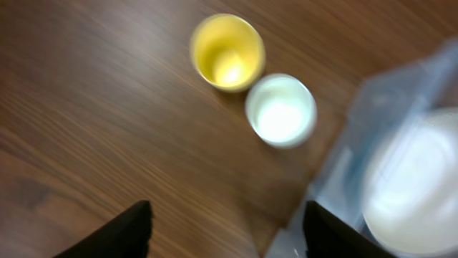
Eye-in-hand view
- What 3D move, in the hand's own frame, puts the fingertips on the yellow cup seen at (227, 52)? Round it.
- 0 centimeters left, 3 centimeters up and 27 centimeters forward, relative to the hand.
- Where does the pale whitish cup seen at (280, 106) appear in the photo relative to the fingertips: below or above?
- The pale whitish cup seen at (280, 106) appears above the fingertips in the photo.
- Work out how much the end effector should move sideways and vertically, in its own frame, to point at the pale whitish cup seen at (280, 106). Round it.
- The in-plane displacement from the gripper axis to the pale whitish cup seen at (280, 106) amounts to 6 centimeters right and 3 centimeters down.
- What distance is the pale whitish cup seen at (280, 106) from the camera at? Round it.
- 28 centimeters, roughly.
